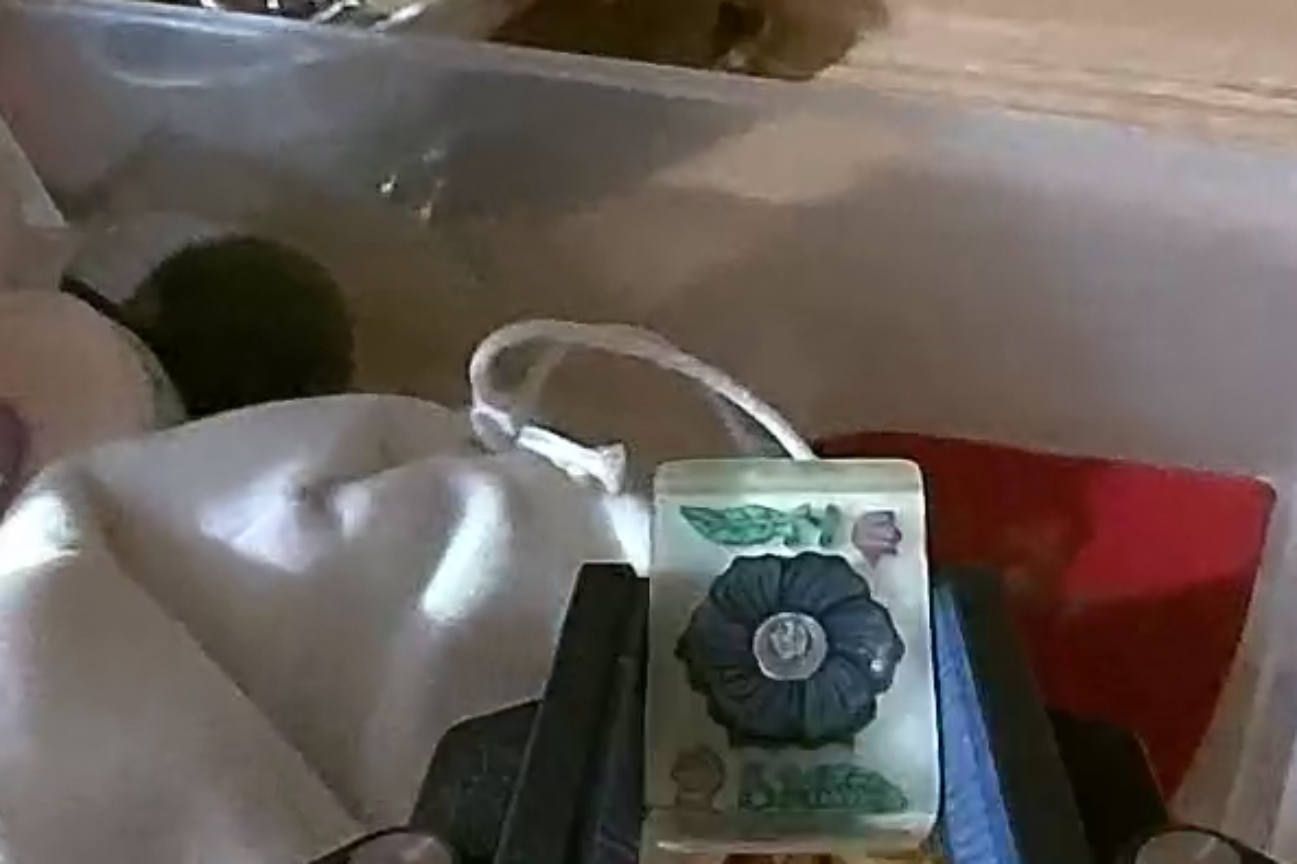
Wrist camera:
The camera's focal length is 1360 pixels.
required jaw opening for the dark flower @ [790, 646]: 0.020 m
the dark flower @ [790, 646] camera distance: 0.116 m
